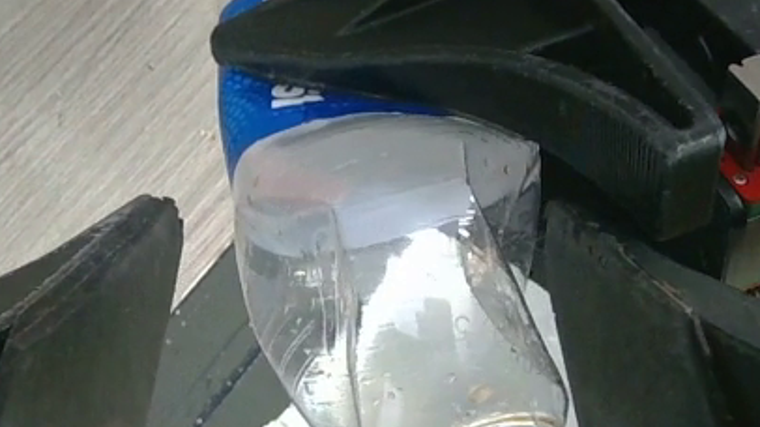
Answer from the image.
How much do the fingers need to go left or right to get in line with the bottle?
=> Right 0.2 in
Looking at this frame, how far are the fingertips from the blue label?
=> 1.4 in
